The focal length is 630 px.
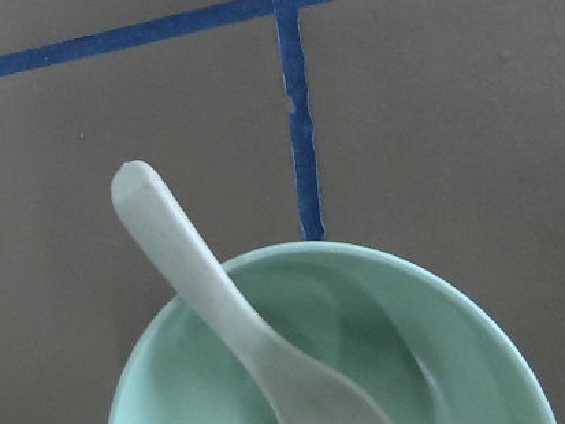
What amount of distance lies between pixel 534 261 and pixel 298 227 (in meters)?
0.088

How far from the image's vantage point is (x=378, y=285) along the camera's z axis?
207mm

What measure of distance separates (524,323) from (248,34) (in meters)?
0.156

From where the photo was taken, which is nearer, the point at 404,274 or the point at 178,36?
the point at 404,274

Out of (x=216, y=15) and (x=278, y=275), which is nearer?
(x=278, y=275)

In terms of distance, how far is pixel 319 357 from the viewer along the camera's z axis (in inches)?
9.07

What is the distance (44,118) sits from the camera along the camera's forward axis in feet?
0.938

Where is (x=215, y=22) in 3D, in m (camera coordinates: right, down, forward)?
(-0.029, -0.081, 0.267)

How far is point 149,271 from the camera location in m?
0.267

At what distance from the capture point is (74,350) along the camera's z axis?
0.900 ft

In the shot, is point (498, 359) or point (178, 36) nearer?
point (498, 359)

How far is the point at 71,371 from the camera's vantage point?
0.274 metres

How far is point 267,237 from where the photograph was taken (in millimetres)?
255

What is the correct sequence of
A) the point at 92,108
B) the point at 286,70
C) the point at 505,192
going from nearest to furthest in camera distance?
the point at 505,192 < the point at 286,70 < the point at 92,108

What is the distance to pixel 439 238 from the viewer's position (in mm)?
238

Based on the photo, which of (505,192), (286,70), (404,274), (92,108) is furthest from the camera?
(92,108)

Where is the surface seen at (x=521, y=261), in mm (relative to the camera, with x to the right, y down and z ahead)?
(86, 18, 230)

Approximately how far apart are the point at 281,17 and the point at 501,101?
9.4 centimetres

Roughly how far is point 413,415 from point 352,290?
0.050 meters

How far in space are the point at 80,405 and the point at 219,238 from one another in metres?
0.095

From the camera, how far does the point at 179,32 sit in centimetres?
27.1

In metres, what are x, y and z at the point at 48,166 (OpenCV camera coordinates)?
(-0.106, -0.021, 0.284)

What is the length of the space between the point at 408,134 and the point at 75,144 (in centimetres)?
14.6
